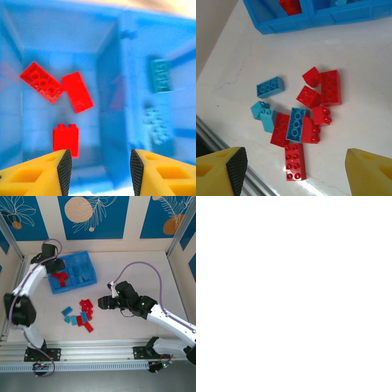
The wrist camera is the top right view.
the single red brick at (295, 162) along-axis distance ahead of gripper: 5.5 inches.
